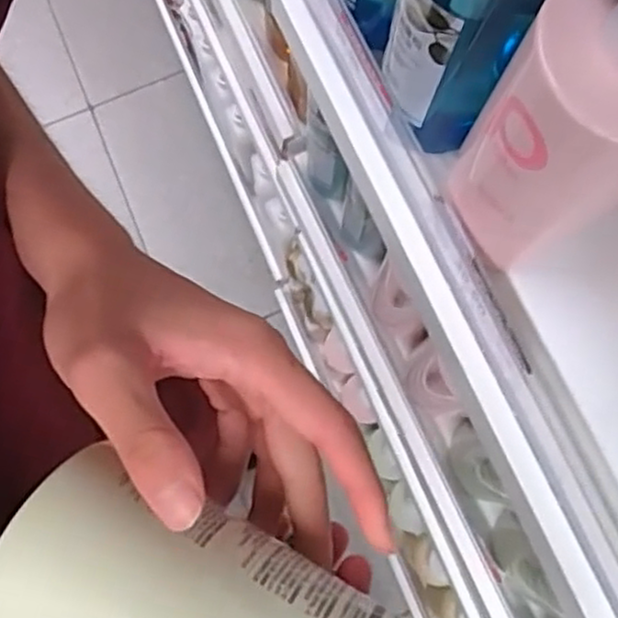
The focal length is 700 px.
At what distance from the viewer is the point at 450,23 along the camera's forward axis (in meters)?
0.288

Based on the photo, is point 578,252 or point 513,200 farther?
point 578,252

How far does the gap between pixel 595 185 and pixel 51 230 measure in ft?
0.726

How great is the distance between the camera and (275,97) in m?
0.728

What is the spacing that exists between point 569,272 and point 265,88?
41.2 centimetres

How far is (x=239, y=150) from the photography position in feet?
4.010

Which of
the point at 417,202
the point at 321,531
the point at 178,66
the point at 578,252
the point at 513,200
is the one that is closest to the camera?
the point at 321,531

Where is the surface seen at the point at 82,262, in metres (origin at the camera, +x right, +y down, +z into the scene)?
(-0.089, -0.019, 0.275)

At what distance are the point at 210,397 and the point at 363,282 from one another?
1.371ft

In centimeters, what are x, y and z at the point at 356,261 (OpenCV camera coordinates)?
(4.9, -5.2, 71.9)

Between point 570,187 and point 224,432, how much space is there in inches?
7.10

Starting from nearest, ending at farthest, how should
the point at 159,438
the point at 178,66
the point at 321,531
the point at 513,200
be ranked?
the point at 159,438 < the point at 321,531 < the point at 513,200 < the point at 178,66

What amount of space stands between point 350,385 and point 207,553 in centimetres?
89.5

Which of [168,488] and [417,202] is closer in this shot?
[168,488]

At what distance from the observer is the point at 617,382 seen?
450 mm

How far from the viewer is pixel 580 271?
0.454 m

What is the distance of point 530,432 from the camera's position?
390 mm

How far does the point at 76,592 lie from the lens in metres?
0.254

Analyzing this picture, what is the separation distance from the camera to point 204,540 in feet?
0.823

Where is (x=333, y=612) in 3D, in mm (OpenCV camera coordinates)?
(8, 96, 242)

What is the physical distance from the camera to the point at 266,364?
249mm

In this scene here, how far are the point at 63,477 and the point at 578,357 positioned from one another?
334 mm

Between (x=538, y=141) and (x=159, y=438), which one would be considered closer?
(x=159, y=438)
